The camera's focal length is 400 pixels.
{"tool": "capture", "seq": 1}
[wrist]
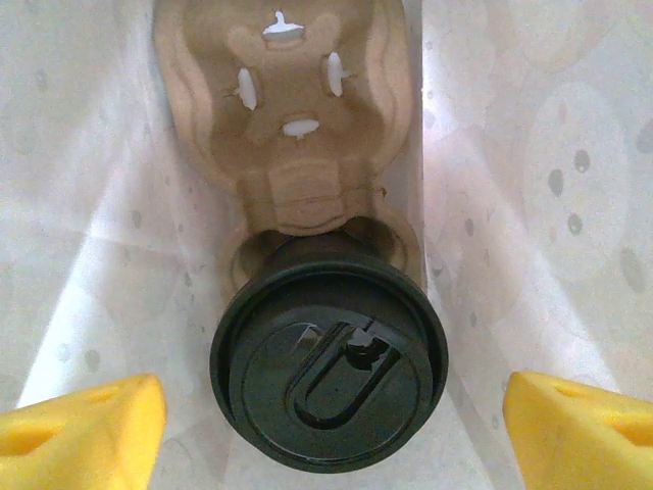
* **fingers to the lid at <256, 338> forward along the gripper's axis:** 3 cm
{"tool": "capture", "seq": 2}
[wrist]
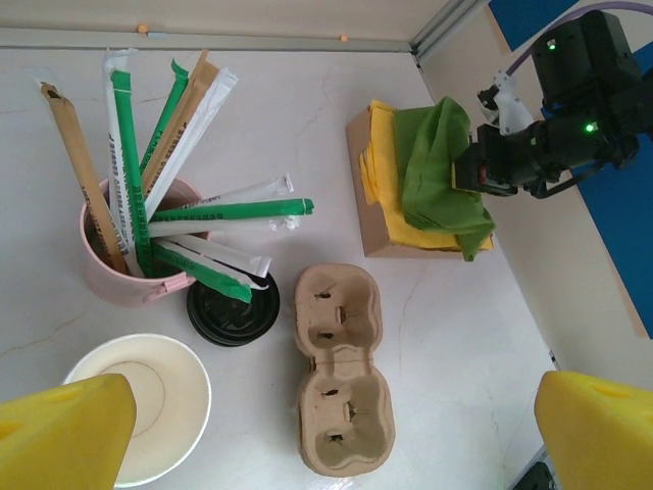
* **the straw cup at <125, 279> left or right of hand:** left
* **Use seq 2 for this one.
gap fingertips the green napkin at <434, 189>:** 44 cm
